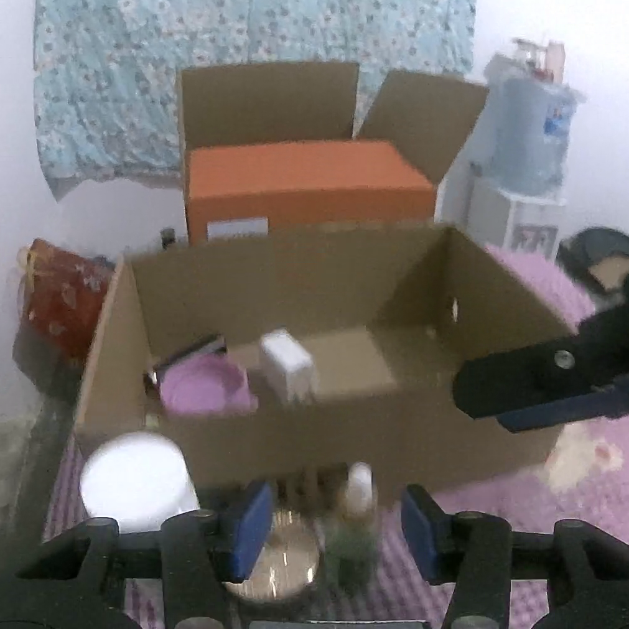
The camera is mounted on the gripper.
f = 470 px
If an ultrasonic sensor beside the lens pinged both, which echo would return last: the white block seen at (285, 363) or the white cup?
=> The white block
If this photo were converted to a disparity image with closer points shown lighter, which would be lighter, the white cup or the white block seen at (285, 363)?
=> The white cup
Would denying that the small bottle seen at (354, 523) is to the left of the white cup be a mistake?
=> No
If a curtain were drawn across the photo starting from the right edge, would the white cup be hidden before the centre is?
=> No
